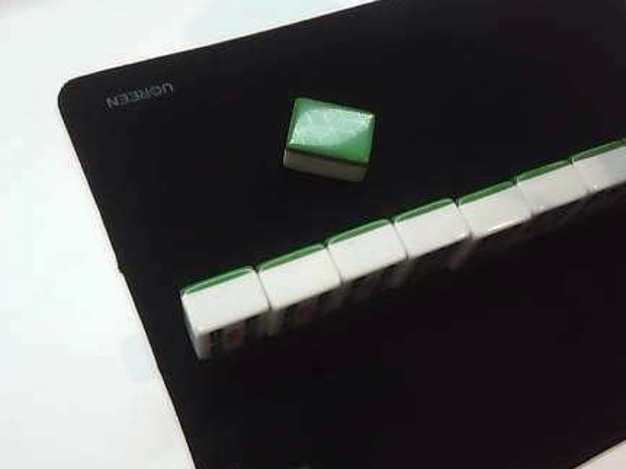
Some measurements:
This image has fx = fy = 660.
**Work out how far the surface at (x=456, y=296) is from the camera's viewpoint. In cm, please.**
Around 33 centimetres.

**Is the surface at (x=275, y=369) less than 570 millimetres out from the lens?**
Yes

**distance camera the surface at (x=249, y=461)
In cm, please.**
Approximately 29 centimetres.

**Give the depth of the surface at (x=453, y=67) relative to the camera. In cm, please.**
Around 40 centimetres.

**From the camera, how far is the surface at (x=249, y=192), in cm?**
35 centimetres, roughly.

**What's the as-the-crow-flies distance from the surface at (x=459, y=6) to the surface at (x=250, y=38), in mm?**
Close to 138 millimetres.

